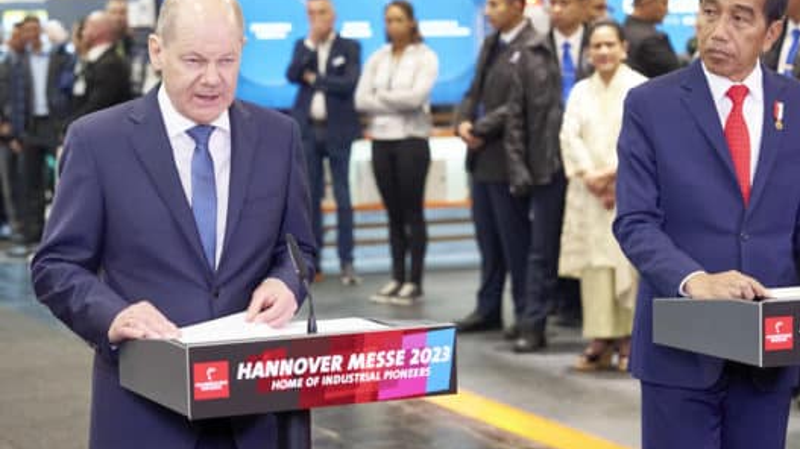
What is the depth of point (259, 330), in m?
2.838
